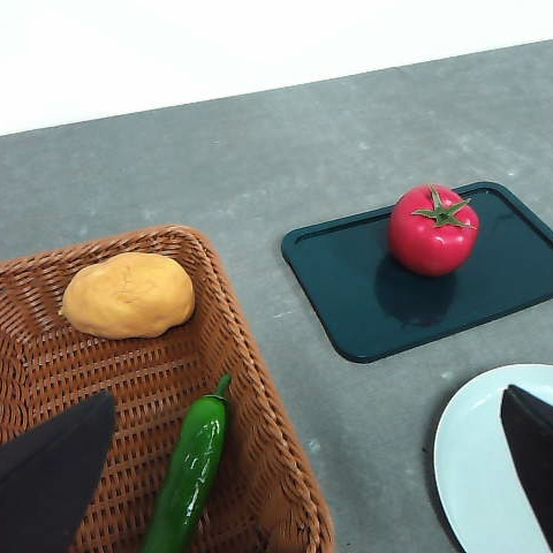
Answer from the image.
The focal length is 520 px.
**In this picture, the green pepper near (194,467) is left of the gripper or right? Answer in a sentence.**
Relative to the gripper, the green pepper near (194,467) is on the left.

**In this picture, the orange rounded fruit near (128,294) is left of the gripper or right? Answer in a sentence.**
Relative to the gripper, the orange rounded fruit near (128,294) is on the left.

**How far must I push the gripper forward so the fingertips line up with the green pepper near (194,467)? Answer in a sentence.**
The axial distance from the jaws to the green pepper near (194,467) is 16.1 cm.

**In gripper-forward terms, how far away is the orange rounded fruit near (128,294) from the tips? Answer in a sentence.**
To be level with the orange rounded fruit near (128,294), the gripper must still advance 25.0 cm.

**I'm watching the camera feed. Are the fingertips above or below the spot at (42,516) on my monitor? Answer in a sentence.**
In the image, the fingertips are above the spot at (42,516).

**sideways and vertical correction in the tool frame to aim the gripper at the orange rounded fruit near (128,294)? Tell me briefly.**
It's 13.4 cm left and 7.5 cm down.

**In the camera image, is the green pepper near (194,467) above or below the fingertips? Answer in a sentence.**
The green pepper near (194,467) appears below the fingertips in the camera image.

